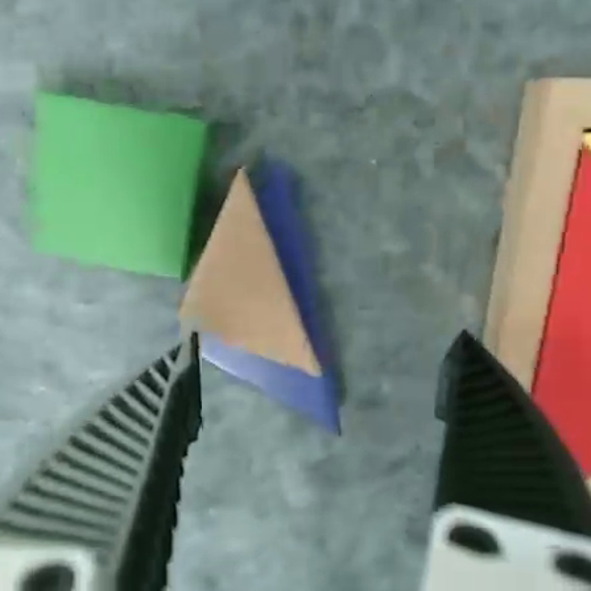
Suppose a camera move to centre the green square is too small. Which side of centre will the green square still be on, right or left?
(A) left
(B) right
A
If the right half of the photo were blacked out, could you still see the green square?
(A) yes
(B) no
A
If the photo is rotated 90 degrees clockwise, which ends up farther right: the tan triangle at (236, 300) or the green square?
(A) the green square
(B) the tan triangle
A
